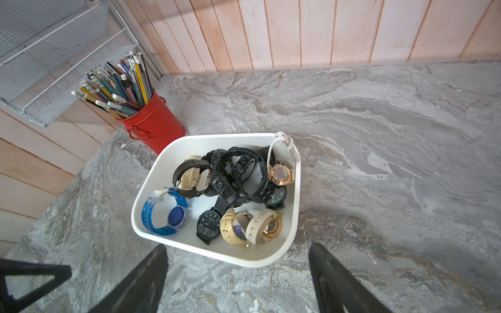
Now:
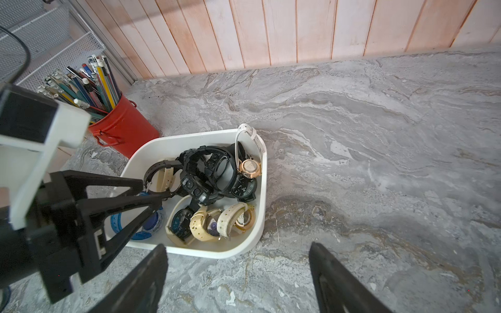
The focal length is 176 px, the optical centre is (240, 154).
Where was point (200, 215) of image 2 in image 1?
[230, 218]
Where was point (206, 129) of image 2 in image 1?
[233, 129]
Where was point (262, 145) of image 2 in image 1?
[297, 155]
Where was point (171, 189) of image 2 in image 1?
[198, 188]
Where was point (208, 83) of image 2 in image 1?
[235, 81]
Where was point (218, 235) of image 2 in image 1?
[245, 241]
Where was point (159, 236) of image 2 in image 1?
[184, 234]
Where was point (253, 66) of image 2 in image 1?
[282, 66]
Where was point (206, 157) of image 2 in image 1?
[233, 159]
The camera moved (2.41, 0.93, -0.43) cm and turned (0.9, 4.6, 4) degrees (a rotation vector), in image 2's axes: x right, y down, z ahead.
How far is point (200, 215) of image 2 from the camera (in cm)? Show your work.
Same point in image 1: (230, 218)
Lens distortion: small
Corrected for the turn = (230, 218) rotated by (-0.9, -4.6, -4) degrees = (220, 223)
Disparity in x = 220 - 200 = 20 px
Pixels from centre = 220 - 240 = -20 px
Depth = (focal length * move right - pixels from centre * move ahead) / disparity = (176 * 2.41 - (-20) * (-0.43)) / 20 = (424.16 - 8.6) / 20 = 415.56 / 20 = 20.8 cm
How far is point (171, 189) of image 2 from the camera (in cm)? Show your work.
Same point in image 1: (198, 188)
Lens distortion: small
Corrected for the turn = (198, 188) rotated by (-0.9, -4.6, -4) degrees = (185, 195)
Disparity in x = 185 - 171 = 14 px
Pixels from centre = 185 - 240 = -55 px
Depth = (focal length * move right - pixels from centre * move ahead) / disparity = (176 * 2.41 - (-55) * (-0.43)) / 14 = (424.16 - 23.65) / 14 = 400.51 / 14 = 28.6 cm
